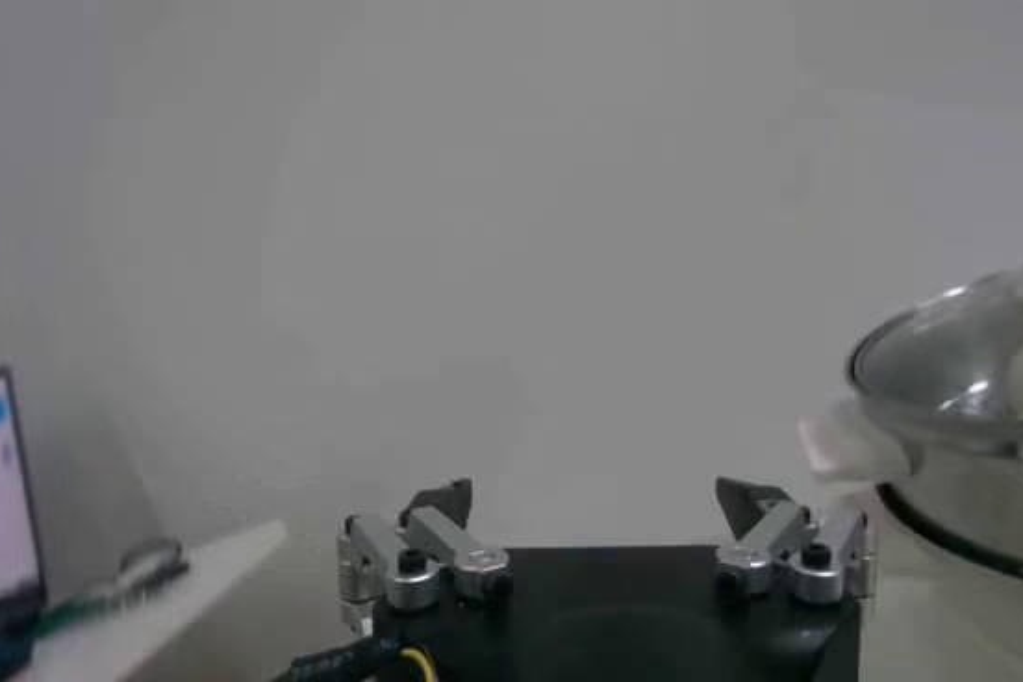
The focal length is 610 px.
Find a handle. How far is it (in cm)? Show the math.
Location: (851, 453)
Edges: (808, 462), (886, 434)
Span in pixels = √((886 - 808)² + (462 - 434)²) = 83 px
True span ≈ 4.1 cm
Distance = focal length · true span / span in pixels = 610 · 4.1 / 83 = 30.1 cm
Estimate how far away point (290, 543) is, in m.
0.70
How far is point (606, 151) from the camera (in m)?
0.60
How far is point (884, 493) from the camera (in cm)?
34.1
